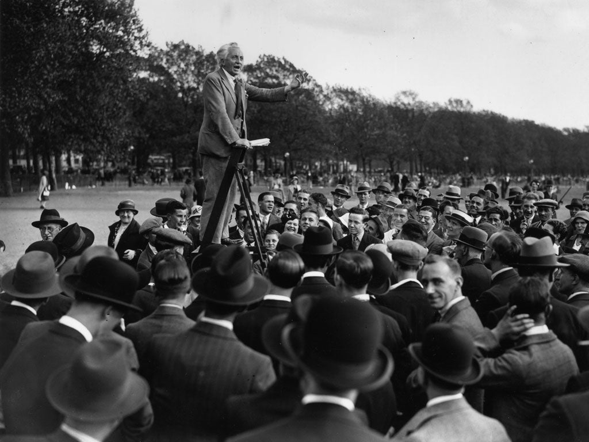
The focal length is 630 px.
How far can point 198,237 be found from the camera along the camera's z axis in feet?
31.1

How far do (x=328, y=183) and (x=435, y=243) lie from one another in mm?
58693

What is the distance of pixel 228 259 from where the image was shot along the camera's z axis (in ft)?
12.1

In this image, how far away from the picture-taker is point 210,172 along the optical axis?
7.38m

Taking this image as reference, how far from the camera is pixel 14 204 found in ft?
102

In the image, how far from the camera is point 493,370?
12.6 feet

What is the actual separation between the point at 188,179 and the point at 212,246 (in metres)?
14.5

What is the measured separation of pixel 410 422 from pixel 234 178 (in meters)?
4.90

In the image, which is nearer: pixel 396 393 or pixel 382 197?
pixel 396 393

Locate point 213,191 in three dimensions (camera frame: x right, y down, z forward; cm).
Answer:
(-95, -35, 741)

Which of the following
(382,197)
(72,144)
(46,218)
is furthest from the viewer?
(72,144)

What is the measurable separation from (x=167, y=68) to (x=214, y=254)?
6545cm

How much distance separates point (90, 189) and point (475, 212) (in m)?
42.1

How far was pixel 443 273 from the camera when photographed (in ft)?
15.3

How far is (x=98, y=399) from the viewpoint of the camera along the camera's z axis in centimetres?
253

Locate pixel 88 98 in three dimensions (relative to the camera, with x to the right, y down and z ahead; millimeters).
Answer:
(-11716, -6997, 36062)

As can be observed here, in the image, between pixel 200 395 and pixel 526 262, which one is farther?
pixel 526 262

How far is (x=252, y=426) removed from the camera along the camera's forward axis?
9.34 feet

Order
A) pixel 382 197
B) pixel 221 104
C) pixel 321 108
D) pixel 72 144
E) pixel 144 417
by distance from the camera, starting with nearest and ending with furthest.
pixel 144 417, pixel 221 104, pixel 382 197, pixel 72 144, pixel 321 108

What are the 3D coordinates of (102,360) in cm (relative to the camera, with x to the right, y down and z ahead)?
(-78, 57, 258)

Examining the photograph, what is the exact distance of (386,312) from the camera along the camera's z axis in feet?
15.4

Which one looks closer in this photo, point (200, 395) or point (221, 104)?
point (200, 395)

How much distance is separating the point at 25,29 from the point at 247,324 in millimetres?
30187
